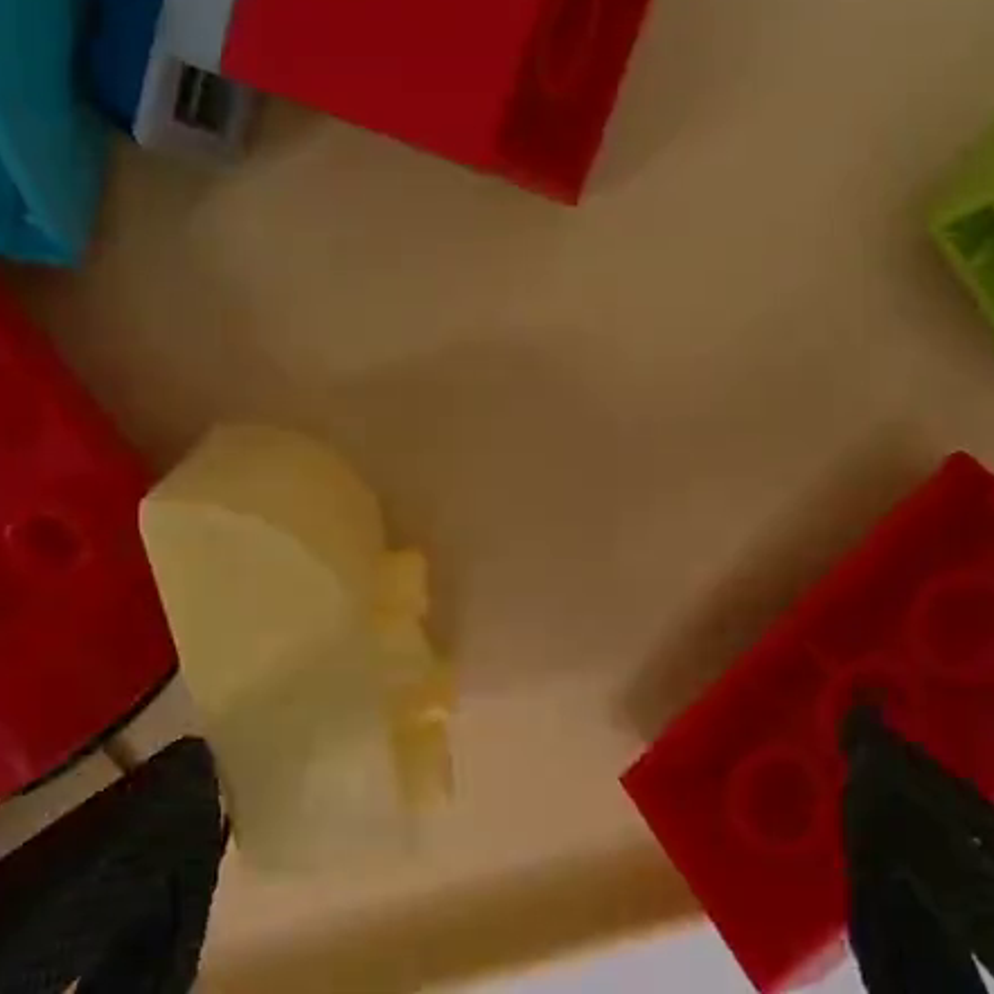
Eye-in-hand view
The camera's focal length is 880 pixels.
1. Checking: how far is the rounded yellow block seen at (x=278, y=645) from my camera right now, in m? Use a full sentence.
The camera sees the rounded yellow block seen at (x=278, y=645) at a depth of 0.093 meters.
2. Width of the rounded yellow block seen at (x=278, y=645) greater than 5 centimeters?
no
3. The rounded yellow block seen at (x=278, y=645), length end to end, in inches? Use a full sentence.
The longest measurement of the rounded yellow block seen at (x=278, y=645) is around 2.1 inches.
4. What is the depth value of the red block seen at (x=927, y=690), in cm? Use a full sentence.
In camera coordinates, the red block seen at (x=927, y=690) has a depth of 10.6 centimeters.
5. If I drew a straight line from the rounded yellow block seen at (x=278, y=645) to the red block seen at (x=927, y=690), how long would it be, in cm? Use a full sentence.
The rounded yellow block seen at (x=278, y=645) and the red block seen at (x=927, y=690) are 7.6 centimeters apart.
